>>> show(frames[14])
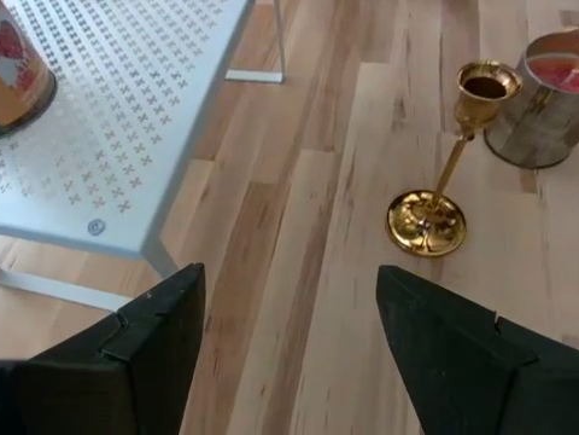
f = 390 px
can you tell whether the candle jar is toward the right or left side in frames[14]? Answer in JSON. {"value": "right"}
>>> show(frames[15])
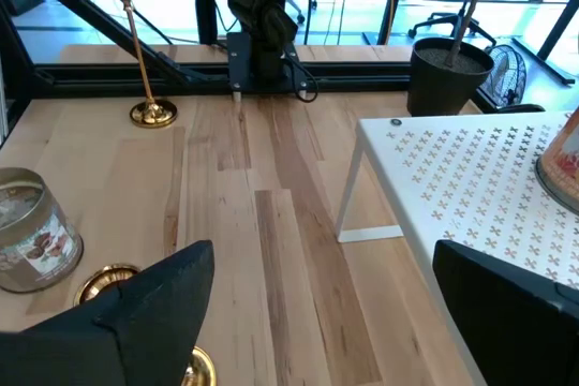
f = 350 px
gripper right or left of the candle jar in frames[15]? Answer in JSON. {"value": "right"}
